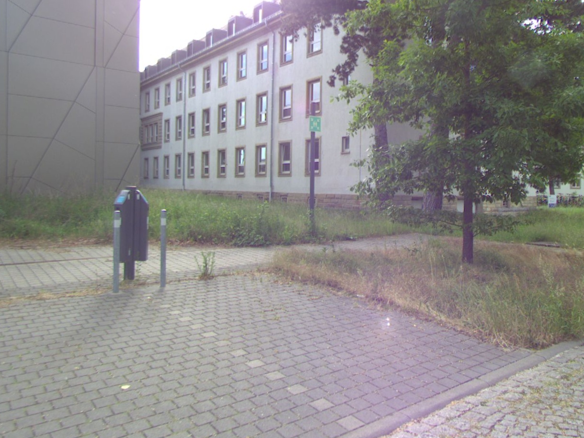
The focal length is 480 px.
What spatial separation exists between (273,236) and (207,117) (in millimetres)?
31598

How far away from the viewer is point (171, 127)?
4599cm

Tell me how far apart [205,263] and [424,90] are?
491cm

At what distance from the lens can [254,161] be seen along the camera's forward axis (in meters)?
33.6

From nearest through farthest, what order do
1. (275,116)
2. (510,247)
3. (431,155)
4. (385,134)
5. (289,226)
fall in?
(431,155)
(510,247)
(289,226)
(385,134)
(275,116)

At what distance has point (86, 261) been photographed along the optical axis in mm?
8759

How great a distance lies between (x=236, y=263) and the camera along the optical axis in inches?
351

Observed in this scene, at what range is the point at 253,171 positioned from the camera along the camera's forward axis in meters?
33.6

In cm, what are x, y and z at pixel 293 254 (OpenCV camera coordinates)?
(4, 62, 891)

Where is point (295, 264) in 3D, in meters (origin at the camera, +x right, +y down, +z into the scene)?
(0.08, 0.74, 8.10)

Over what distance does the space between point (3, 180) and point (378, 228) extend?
11333 mm

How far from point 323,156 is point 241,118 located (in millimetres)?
11319

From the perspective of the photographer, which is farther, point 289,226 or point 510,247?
point 289,226

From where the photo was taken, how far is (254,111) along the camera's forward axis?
3335cm

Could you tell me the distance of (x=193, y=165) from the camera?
137 feet

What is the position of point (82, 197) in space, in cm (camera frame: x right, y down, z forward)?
(-601, -61, 1404)

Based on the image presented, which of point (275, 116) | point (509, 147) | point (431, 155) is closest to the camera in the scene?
point (509, 147)

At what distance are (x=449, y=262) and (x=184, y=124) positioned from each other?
3796 centimetres

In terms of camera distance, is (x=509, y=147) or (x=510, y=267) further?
(x=510, y=267)

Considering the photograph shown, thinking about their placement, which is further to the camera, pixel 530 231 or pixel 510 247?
pixel 530 231

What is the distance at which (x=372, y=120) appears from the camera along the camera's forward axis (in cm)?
945

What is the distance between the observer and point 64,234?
1120 centimetres

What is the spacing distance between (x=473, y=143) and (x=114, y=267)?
20.5 ft
